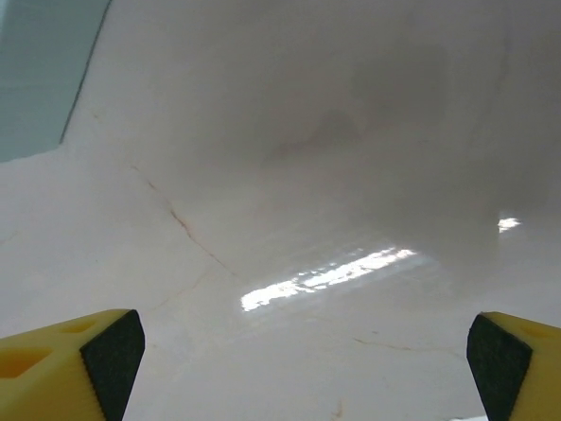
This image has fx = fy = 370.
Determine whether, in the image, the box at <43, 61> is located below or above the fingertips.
Above

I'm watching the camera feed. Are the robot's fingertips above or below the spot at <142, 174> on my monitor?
Below

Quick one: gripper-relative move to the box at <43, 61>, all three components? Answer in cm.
Left: 9.2cm, then up: 5.7cm, then forward: 6.7cm

